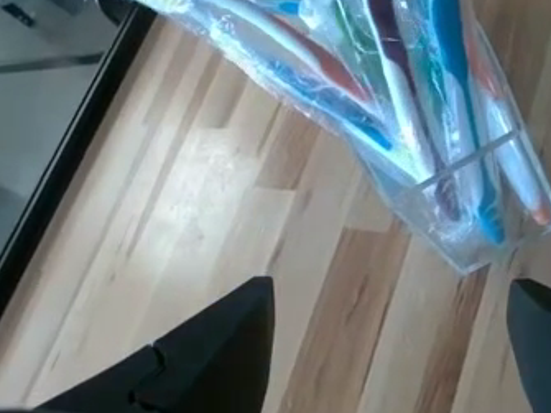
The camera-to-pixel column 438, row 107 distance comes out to 19.9 cm.
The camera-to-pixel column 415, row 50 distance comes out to 19.3 cm.
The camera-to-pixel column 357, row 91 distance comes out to 20.3 cm.
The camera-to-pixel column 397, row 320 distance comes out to 25.1 cm.
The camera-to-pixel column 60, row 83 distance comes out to 295.7 cm.
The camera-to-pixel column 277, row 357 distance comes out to 28.6 cm.
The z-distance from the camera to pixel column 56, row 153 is 53.0 cm.
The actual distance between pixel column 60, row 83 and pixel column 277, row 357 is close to 298.7 cm.
